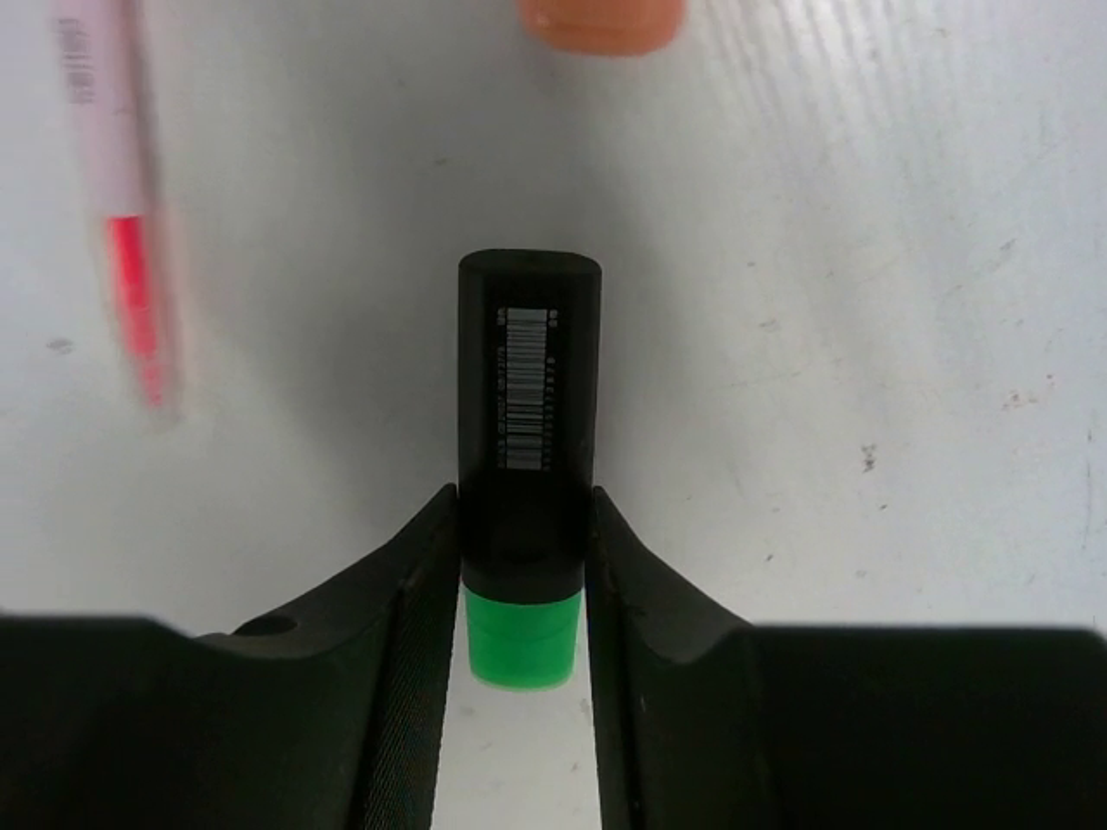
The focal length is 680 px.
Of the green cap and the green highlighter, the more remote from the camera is the green cap.
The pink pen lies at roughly 12 centimeters from the camera.
